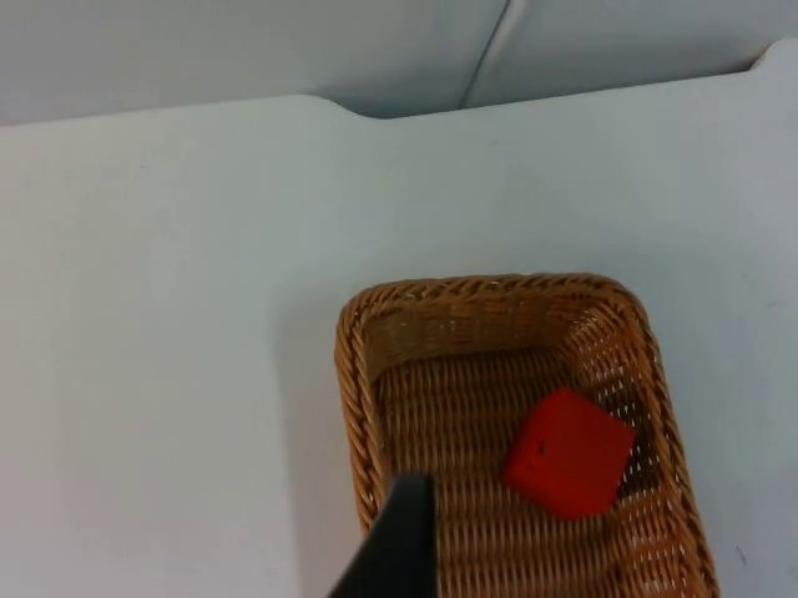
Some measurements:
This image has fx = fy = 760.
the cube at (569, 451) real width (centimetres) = 6
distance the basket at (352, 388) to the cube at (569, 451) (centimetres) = 12
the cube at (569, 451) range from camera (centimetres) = 40
